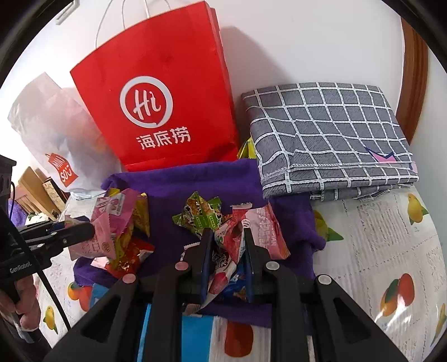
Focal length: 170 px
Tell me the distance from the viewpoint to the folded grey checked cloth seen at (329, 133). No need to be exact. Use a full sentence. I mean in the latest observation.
The folded grey checked cloth seen at (329, 133) appears at a camera distance of 23 centimeters.

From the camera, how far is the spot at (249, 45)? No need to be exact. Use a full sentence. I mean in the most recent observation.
The spot at (249, 45) appears at a camera distance of 23 centimeters.

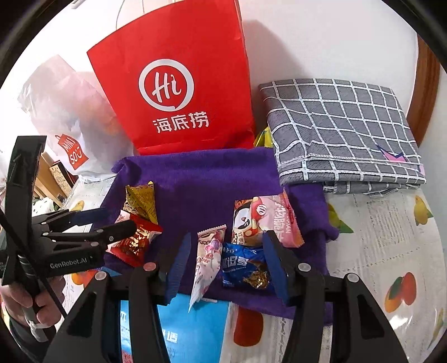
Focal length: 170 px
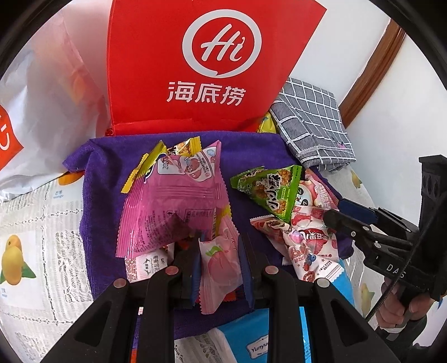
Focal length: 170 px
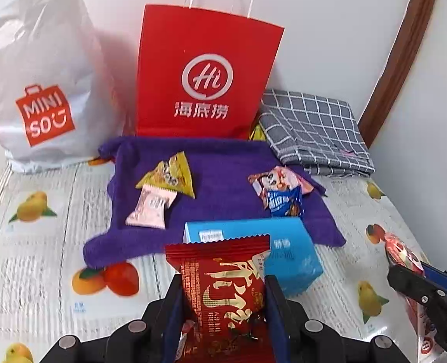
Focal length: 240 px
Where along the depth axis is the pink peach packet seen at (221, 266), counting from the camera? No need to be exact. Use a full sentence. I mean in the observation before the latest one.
The pink peach packet seen at (221, 266) sits 11 centimeters from the camera.

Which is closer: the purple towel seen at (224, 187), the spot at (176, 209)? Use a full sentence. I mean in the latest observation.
Of the purple towel seen at (224, 187) and the spot at (176, 209), the shallower in depth is the spot at (176, 209).

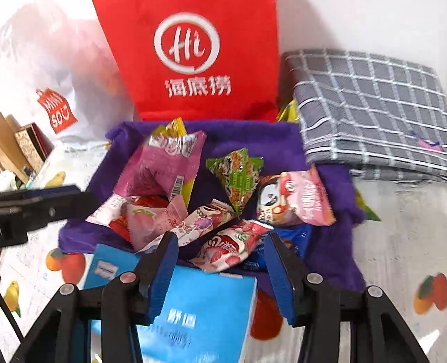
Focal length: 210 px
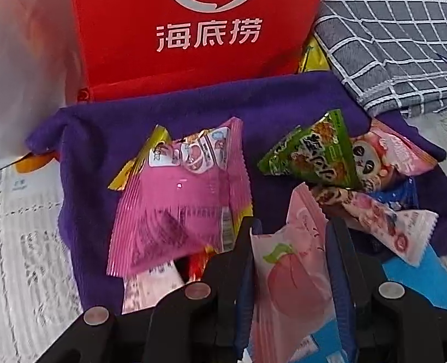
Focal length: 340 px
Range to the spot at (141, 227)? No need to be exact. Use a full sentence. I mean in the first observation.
The depth of the spot at (141, 227) is 23 centimeters.

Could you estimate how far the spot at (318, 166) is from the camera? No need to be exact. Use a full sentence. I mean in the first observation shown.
The distance from the camera to the spot at (318, 166) comes out to 19 centimeters.

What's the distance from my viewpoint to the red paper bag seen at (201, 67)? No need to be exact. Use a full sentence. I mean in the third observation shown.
In camera coordinates, the red paper bag seen at (201, 67) has a depth of 14 centimeters.

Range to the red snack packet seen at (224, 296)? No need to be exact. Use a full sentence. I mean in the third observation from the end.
The scene depth at the red snack packet seen at (224, 296) is 10 centimeters.

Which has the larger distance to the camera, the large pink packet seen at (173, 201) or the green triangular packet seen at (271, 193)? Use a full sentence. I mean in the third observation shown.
In terms of distance to the camera, between the large pink packet seen at (173, 201) and the green triangular packet seen at (271, 193) the larger belongs to the green triangular packet.

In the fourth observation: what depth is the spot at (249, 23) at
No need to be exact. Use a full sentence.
Along the camera's viewing axis, the spot at (249, 23) is 32 centimeters out.

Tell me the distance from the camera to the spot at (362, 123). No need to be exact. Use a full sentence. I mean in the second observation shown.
In camera coordinates, the spot at (362, 123) has a depth of 23 centimeters.

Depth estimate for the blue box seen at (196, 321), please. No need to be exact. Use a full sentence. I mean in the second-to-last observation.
The blue box seen at (196, 321) appears at a camera distance of 13 centimeters.

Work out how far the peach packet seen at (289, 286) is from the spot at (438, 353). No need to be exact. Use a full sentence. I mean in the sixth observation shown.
As the crow flies, the peach packet seen at (289, 286) to the spot at (438, 353) is 6 centimeters.

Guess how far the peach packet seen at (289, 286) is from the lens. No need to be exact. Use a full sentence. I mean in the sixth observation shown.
The camera sees the peach packet seen at (289, 286) at a depth of 11 centimeters.

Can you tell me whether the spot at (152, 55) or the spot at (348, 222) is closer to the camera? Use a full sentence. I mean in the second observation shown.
Depth-wise, of the spot at (152, 55) and the spot at (348, 222), the nearer is the spot at (152, 55).

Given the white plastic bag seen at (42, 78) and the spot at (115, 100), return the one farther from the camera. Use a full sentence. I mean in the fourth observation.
Comparing the spot at (115, 100) and the white plastic bag seen at (42, 78), the more distant object is the spot at (115, 100).

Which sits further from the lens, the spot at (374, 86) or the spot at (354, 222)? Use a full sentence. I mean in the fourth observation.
Of the spot at (354, 222) and the spot at (374, 86), the one farther from the camera is the spot at (374, 86).

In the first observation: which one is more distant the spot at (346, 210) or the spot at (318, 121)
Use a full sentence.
Of the spot at (346, 210) and the spot at (318, 121), the more remote from the camera is the spot at (318, 121).

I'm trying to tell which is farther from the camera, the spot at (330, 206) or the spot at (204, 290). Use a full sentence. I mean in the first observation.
Out of the spot at (330, 206) and the spot at (204, 290), the one further from the camera is the spot at (330, 206).

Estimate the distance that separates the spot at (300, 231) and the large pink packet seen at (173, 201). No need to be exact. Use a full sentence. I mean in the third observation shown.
Between the spot at (300, 231) and the large pink packet seen at (173, 201), the distance is 14 centimeters.

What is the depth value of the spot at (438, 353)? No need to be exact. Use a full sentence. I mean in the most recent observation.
The camera is separated from the spot at (438, 353) by 5 centimeters.

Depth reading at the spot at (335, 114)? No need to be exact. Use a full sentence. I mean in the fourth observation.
The spot at (335, 114) has a depth from the camera of 60 centimeters.

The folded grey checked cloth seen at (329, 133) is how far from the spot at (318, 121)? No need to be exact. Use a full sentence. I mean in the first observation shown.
From the spot at (318, 121) to the folded grey checked cloth seen at (329, 133) it is 4 centimeters.

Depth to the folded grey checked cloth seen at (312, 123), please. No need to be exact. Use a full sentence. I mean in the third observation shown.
The range from the camera to the folded grey checked cloth seen at (312, 123) is 31 centimeters.

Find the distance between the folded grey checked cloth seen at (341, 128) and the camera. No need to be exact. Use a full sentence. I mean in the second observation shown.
The camera sees the folded grey checked cloth seen at (341, 128) at a depth of 22 centimeters.

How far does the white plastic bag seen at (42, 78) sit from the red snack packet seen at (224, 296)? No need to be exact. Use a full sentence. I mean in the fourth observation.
The white plastic bag seen at (42, 78) lies at a distance from the red snack packet seen at (224, 296) of about 35 centimeters.

